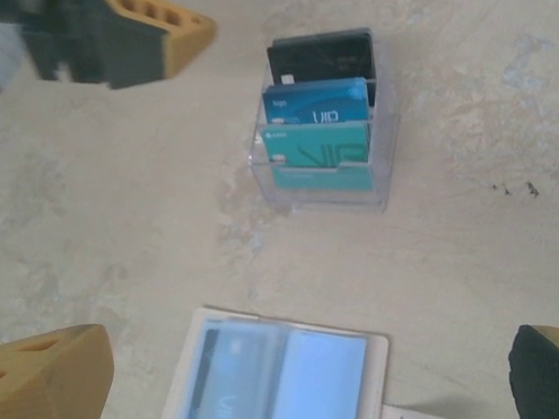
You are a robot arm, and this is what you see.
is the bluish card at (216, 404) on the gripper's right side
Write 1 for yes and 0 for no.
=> 0
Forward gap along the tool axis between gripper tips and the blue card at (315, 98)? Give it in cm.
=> 27.6 cm
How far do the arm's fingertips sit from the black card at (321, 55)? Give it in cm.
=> 29.5 cm
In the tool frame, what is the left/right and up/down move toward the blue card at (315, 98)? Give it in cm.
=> right 0.1 cm / down 2.4 cm
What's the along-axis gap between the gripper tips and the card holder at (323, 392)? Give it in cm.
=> 13.3 cm
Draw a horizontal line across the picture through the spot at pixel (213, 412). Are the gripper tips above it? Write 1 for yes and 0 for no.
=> 1
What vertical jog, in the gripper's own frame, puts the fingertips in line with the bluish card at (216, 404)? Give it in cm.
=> down 20.9 cm
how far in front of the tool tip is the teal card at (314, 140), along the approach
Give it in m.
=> 0.256 m
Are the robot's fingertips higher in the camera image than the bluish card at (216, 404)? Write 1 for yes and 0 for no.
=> 1
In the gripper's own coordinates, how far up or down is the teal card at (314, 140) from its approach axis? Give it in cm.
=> down 5.2 cm
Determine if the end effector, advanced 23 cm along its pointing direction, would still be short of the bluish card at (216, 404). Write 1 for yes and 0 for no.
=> 0
